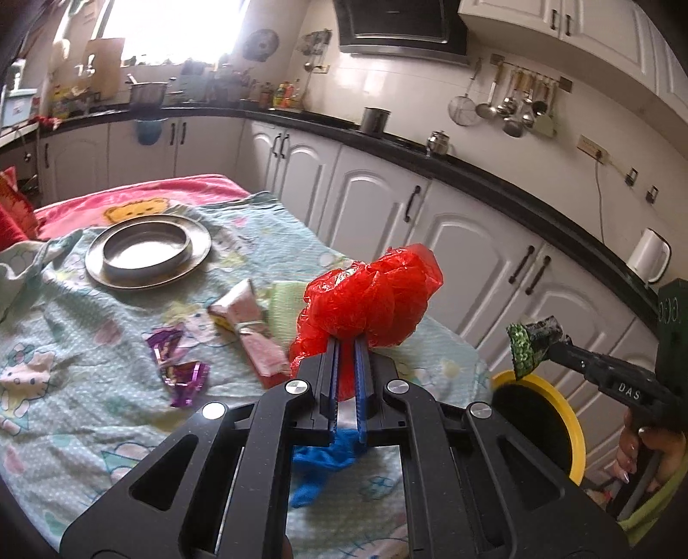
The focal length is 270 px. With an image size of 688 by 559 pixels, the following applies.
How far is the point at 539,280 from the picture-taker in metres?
0.601

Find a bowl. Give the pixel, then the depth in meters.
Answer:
(148, 251), 0.305 meters

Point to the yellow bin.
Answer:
(574, 426)

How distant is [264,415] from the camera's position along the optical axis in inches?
2.51

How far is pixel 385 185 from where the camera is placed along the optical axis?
877 millimetres

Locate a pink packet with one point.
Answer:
(254, 336)

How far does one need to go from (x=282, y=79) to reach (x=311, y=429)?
2.385 meters

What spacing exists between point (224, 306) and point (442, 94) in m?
1.442

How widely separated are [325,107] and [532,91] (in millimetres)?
1374

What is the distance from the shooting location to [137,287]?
23.5 cm

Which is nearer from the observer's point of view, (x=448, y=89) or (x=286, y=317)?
(x=286, y=317)

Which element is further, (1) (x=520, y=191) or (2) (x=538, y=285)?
(1) (x=520, y=191)

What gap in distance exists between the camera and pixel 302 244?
438mm

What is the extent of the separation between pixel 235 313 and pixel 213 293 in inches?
2.89

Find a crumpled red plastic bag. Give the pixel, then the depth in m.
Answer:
(372, 296), 0.117 m

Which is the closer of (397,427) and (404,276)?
(397,427)

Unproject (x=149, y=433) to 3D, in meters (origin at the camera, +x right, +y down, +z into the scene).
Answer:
(-0.152, 0.125, 0.136)

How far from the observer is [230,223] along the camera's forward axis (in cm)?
42.5

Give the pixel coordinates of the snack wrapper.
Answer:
[531, 346]

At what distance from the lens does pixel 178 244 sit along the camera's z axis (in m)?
0.328

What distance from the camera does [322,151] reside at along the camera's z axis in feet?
3.366

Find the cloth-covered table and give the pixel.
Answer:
(65, 344)

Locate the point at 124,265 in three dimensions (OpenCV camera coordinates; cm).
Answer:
(-29.7, -1.2, 26.8)
